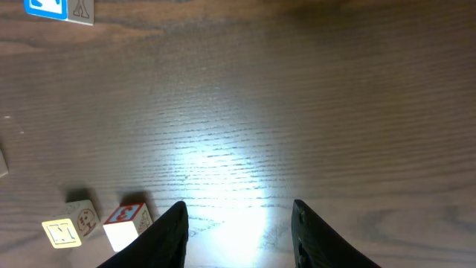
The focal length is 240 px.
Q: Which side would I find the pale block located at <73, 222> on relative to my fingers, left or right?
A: left
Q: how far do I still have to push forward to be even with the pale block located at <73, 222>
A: 0.092 m
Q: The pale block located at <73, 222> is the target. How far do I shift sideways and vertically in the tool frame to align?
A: 0.149 m to the left, 0.094 m down
